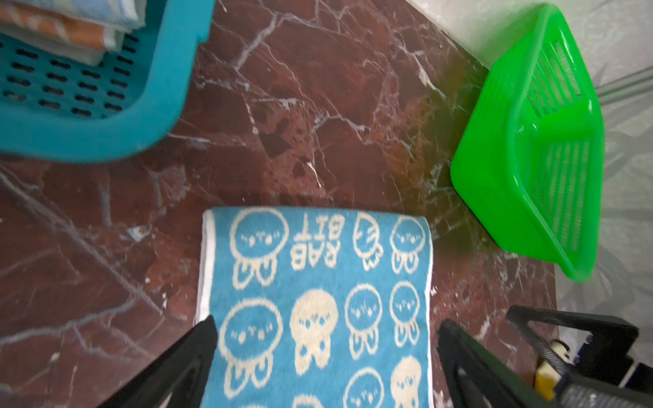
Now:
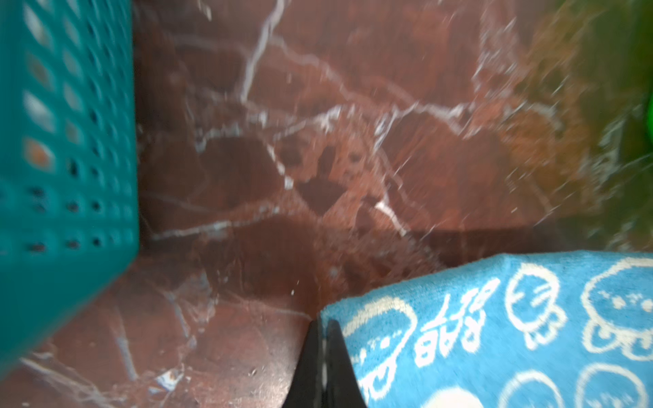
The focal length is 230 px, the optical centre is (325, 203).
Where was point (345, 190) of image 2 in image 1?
[290, 148]
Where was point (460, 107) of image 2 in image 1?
[363, 126]
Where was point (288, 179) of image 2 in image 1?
[255, 128]
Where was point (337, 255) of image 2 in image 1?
[277, 185]
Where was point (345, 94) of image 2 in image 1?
[301, 92]
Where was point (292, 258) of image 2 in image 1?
[247, 177]
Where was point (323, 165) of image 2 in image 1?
[279, 128]
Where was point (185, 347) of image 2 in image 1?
[156, 213]
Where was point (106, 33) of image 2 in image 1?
out of view
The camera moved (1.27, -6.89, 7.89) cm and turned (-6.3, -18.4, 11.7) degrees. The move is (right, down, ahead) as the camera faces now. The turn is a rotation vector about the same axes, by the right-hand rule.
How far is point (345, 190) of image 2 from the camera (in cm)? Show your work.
In image 1: (290, 148)
Lens distortion: small
Corrected for the turn = (290, 148) rotated by (6.3, 18.4, -11.7) degrees = (351, 122)
Shift in y = 122 - 190 = -68 px
Pixels from centre = 122 - 203 = -81 px
Depth = (focal length * move down - pixels from centre * move ahead) / shift = (230 * (-6.89) - (-81) * 7.89) / (-68) = (-1584.7 - (-639.09)) / (-68) = -945.61 / (-68) = 13.9 cm
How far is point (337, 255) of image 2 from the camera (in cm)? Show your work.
In image 1: (277, 185)
Lens distortion: small
Corrected for the turn = (277, 185) rotated by (6.3, 18.4, -11.7) degrees = (346, 162)
Shift in y = 162 - 255 = -93 px
Pixels from centre = 162 - 203 = -41 px
Depth = (focal length * move down - pixels from centre * move ahead) / shift = (230 * (-6.89) - (-41) * 7.89) / (-93) = (-1584.7 - (-323.49)) / (-93) = -1261.21 / (-93) = 13.6 cm
